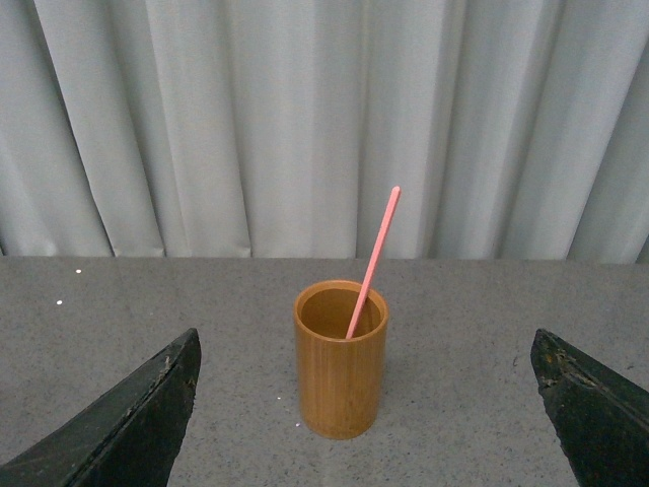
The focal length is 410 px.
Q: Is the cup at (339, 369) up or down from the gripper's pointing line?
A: down
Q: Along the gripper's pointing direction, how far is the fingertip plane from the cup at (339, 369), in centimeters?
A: 16.3
